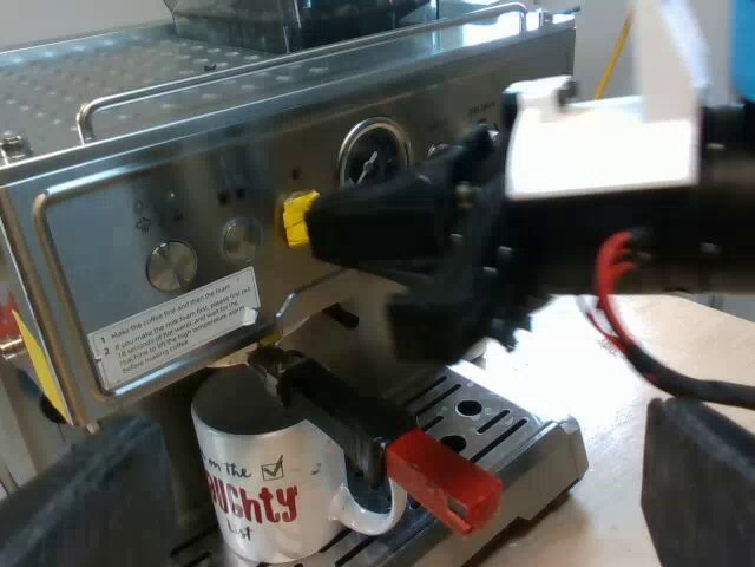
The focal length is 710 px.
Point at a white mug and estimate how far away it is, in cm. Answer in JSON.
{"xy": [266, 484], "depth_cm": 38.8}
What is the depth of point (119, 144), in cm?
24.1
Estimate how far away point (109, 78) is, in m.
0.334
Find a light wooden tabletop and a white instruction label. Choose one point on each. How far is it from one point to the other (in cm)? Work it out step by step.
Light wooden tabletop: pixel (590, 366), depth ≈ 66.3 cm
White instruction label: pixel (177, 331), depth ≈ 27.9 cm
Offset in the image plane ≈ 27.4 cm
Depth offset = 66.3 - 27.9 = 38.4 cm
Straight-line distance = √(offset in the image plane² + depth offset²) = √(27.4² + 38.4²) = 47.2 cm
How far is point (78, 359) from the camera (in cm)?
25.5
